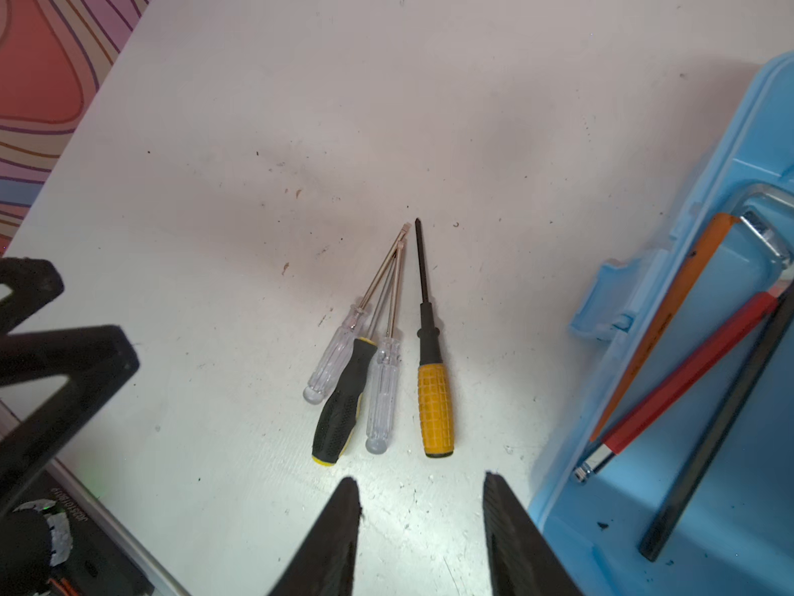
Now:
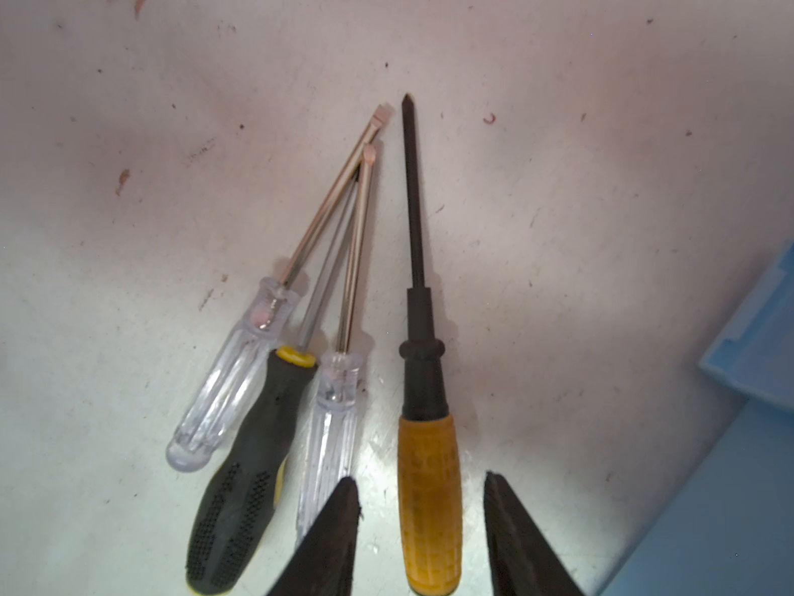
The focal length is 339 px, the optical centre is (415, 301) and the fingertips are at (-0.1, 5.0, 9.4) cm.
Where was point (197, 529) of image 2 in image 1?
[320, 424]
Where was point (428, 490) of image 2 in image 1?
[432, 395]
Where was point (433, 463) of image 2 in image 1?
[434, 381]
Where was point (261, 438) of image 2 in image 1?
[351, 377]
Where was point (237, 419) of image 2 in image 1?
[338, 373]
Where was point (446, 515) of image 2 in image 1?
[442, 409]
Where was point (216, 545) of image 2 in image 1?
[329, 430]
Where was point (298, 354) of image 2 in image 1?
[368, 339]
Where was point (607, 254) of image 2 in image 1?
[519, 280]
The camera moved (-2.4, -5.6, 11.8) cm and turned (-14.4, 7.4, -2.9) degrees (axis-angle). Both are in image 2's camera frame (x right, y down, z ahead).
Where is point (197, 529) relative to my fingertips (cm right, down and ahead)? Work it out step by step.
Same point in image 1: (320, 424)
Lens distortion: small
Without the rotation = (320, 424) rotated by (14.4, -7.4, 2.9) degrees = (273, 331)
Disparity in y = 331 - 529 = -198 px
Pixels from centre = 331 - 301 = 30 px
Depth = (focal length × move down - pixels from centre × move ahead) / disparity = (339 × (-5.6) - 30 × 11.8) / (-198) = (-1898.4 - 354) / (-198) = -2252.4 / (-198) = 11.4 cm
Right of the camera ≈ -7.3 cm
Down from the camera ≈ 7.2 cm
From the fingertips = (right, down, depth) - fingertips = (-7.3, 7.2, 11.4) - (-0.1, 5.0, 9.4) = (-7.2, 2.2, 2.0) cm
Between the fingers? no
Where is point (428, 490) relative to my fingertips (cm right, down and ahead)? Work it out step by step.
Same point in image 1: (432, 395)
Lens distortion: small
Without the rotation = (432, 395) rotated by (14.4, -7.4, 2.9) degrees = (386, 307)
Disparity in y = 307 - 490 = -183 px
Pixels from centre = 307 - 301 = 6 px
Depth = (focal length × move down - pixels from centre × move ahead) / disparity = (339 × (-5.6) - 6 × 11.8) / (-183) = (-1898.4 - 70.8) / (-183) = -1969.2 / (-183) = 10.8 cm
Right of the camera ≈ 0.4 cm
Down from the camera ≈ 5.6 cm
From the fingertips = (right, down, depth) - fingertips = (0.4, 5.6, 10.8) - (-0.1, 5.0, 9.4) = (0.5, 0.6, 1.4) cm
Between the fingers? maybe
